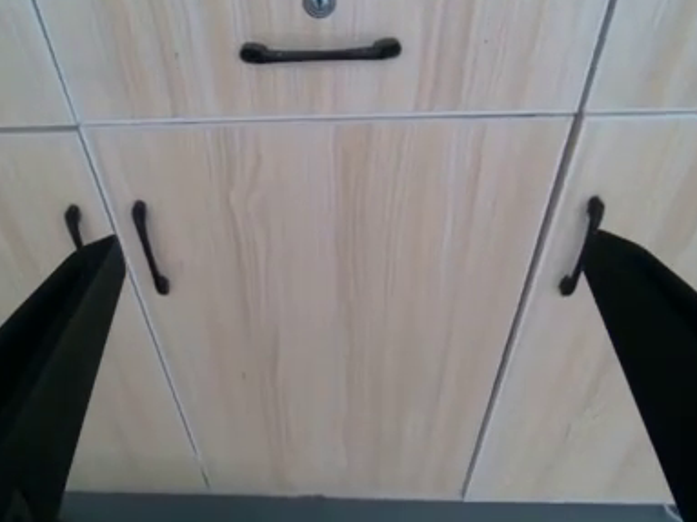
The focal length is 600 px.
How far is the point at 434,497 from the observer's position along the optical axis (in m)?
1.045

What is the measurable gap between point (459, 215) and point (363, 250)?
0.100 meters

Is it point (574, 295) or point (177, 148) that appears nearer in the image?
point (177, 148)

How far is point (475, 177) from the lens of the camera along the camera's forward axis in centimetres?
52.7

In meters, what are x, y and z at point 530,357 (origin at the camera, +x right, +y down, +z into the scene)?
(0.222, 0.119, 0.731)

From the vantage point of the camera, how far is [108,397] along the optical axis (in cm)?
80.5

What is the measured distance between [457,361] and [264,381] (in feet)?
0.817

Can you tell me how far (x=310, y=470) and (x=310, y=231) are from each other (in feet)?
1.756

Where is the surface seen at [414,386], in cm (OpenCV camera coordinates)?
(8.4, 16.6, 77.2)

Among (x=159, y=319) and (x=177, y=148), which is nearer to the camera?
(x=177, y=148)

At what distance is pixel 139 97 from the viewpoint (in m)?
0.482

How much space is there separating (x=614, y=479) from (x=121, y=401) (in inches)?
31.53

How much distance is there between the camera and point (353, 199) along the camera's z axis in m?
0.549

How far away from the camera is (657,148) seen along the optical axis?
1.662 feet

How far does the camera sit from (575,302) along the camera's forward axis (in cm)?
65.8

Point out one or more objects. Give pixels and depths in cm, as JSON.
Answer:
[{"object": "locked drawer", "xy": [317, 24], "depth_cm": 43.9}]

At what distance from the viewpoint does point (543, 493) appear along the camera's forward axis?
103.3cm

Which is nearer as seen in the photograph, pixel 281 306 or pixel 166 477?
pixel 281 306
